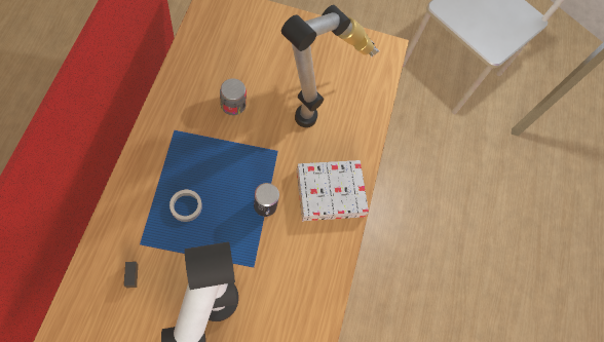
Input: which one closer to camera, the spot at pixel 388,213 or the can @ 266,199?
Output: The can @ 266,199.
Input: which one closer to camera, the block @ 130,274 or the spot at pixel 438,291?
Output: The block @ 130,274.
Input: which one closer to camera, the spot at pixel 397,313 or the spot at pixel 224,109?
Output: The spot at pixel 224,109.
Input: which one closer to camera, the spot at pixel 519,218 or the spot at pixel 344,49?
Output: The spot at pixel 344,49.
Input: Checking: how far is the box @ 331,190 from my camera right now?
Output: 5.3 ft.
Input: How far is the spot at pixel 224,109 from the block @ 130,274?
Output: 2.0 ft.
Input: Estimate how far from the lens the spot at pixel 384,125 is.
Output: 5.9 ft.
